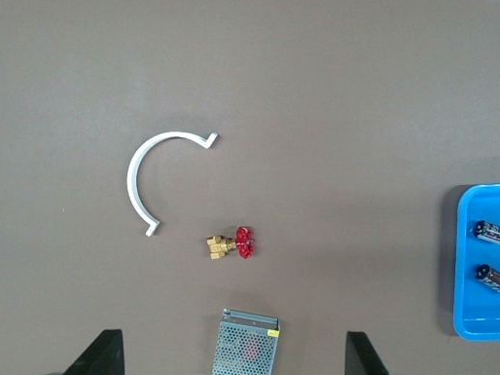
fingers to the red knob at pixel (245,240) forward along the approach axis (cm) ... 44.0
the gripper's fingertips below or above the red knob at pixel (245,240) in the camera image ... below
